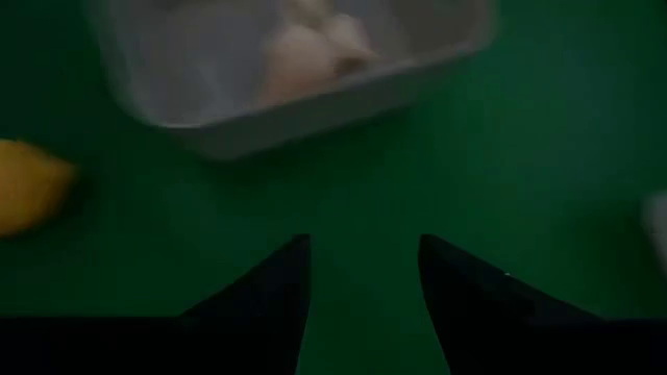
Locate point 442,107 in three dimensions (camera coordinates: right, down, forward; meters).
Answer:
(0.081, -0.063, 0.258)

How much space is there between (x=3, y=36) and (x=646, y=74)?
0.50 m

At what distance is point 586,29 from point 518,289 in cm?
33.8

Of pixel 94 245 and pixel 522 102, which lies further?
pixel 522 102

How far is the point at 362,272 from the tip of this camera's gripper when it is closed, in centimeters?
11.8

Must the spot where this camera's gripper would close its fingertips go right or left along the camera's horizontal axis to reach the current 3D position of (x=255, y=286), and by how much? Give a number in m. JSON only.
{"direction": "left", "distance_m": 0.027}

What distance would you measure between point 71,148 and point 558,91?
363mm

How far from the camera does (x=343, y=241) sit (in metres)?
0.23

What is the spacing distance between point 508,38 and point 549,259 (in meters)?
0.18

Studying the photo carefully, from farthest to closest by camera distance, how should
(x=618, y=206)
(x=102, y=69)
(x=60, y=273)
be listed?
(x=618, y=206), (x=102, y=69), (x=60, y=273)

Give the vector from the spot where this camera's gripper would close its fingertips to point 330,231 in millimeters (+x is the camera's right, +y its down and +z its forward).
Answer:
(-14, 10, 116)

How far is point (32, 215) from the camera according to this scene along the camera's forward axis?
180mm

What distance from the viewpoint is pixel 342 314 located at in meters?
0.21

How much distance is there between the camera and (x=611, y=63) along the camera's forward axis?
294 mm

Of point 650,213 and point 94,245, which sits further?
point 650,213

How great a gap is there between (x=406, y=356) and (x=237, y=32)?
0.814ft

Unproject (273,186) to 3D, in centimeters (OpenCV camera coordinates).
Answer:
(-4.2, -0.2, 22.6)

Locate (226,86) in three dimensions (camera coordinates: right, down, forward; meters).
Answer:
(-0.076, -0.071, 0.232)

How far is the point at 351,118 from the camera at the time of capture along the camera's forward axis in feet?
0.73

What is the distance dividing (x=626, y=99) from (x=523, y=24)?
0.359 ft

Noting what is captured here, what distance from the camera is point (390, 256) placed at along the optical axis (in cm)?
22.7

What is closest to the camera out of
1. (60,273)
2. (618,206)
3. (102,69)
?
(60,273)

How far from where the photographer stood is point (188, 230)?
211 millimetres

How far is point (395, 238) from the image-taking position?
0.23 meters

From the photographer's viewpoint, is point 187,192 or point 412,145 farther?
point 412,145

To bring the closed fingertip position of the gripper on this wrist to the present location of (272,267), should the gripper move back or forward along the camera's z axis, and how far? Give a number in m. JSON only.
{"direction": "back", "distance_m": 0.030}

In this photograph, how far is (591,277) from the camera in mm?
245
